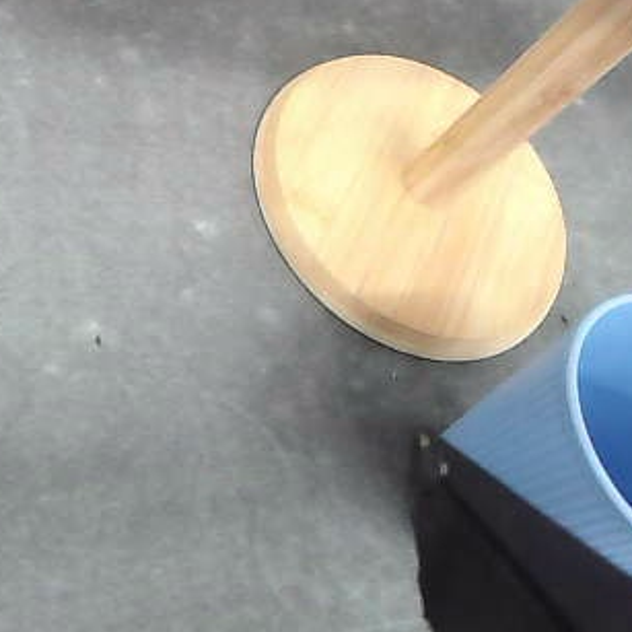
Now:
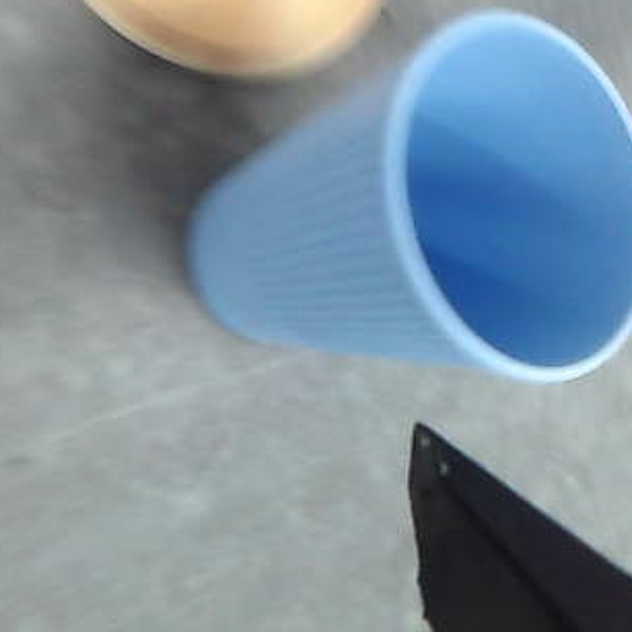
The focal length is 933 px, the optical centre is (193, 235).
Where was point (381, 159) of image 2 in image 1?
[566, 387]
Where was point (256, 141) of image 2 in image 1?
[459, 411]
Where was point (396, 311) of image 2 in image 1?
[591, 510]
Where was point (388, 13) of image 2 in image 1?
[566, 318]
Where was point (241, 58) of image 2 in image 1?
[444, 346]
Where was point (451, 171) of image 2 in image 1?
out of view
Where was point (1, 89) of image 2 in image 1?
[260, 360]
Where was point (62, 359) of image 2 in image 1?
[308, 576]
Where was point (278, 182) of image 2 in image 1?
[484, 423]
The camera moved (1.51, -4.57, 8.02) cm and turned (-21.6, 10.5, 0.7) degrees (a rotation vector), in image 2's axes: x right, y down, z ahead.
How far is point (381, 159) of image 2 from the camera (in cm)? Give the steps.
In image 1: (566, 387)
Lens distortion: small
With the camera's turn undone = (566, 387) rotated by (21.6, -10.5, -0.7) degrees = (380, 28)
Parallax in y = 28 - 159 = -131 px
Pixels from centre = 28 - 235 = -207 px
Depth = (focal length * move down - pixels from centre * move ahead) / parallax = (933 * (-4.57) - (-207) * 8.02) / (-131) = (-4263.81 - (-1660.14)) / (-131) = -2603.67 / (-131) = 19.9 cm
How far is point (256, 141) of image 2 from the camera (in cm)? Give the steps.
In image 1: (459, 411)
Lens distortion: small
With the camera's turn undone = (459, 411) rotated by (21.6, -10.5, -0.7) degrees = (280, 52)
Parallax in y = 52 - 141 = -89 px
Pixels from centre = 52 - 235 = -183 px
Depth = (focal length * move down - pixels from centre * move ahead) / parallax = (933 * (-4.57) - (-183) * 8.02) / (-89) = (-4263.81 - (-1467.66)) / (-89) = -2796.15 / (-89) = 31.4 cm
